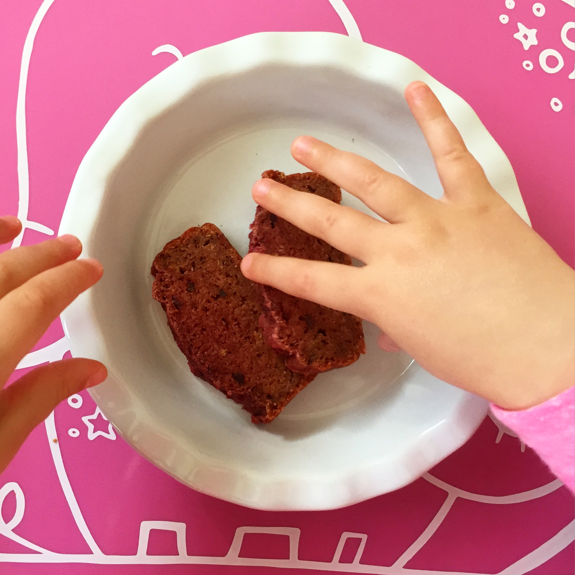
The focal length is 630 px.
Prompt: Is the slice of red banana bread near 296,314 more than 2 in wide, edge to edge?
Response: no

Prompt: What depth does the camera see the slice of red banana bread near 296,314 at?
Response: approx. 0.254 m

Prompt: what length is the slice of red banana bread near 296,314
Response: approx. 0.081 m

